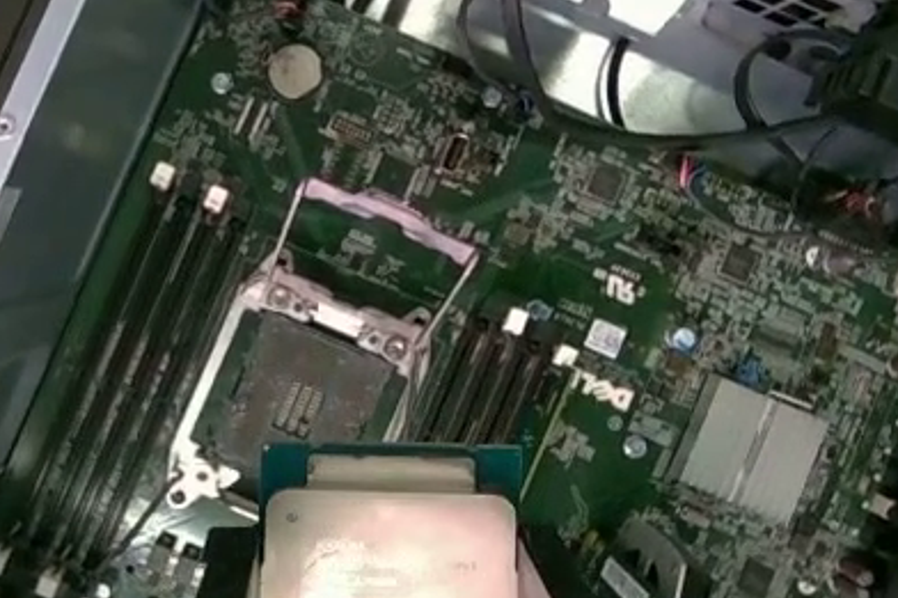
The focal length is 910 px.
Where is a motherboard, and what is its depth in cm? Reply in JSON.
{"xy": [353, 248], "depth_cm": 33.7}
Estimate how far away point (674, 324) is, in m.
0.339
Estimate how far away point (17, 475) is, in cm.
33.1
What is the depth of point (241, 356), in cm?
33.3
